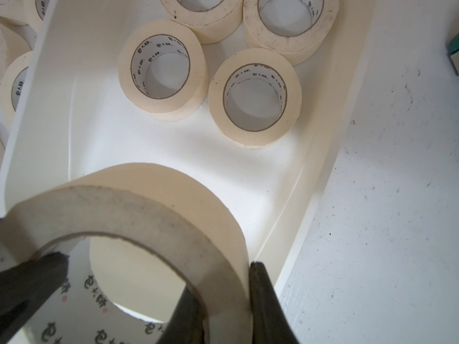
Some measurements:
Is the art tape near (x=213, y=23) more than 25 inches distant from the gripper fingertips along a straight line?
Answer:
nope
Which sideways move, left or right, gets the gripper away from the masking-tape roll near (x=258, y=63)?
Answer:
left
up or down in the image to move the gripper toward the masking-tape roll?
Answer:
up
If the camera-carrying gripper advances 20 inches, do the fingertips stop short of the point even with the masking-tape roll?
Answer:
nope
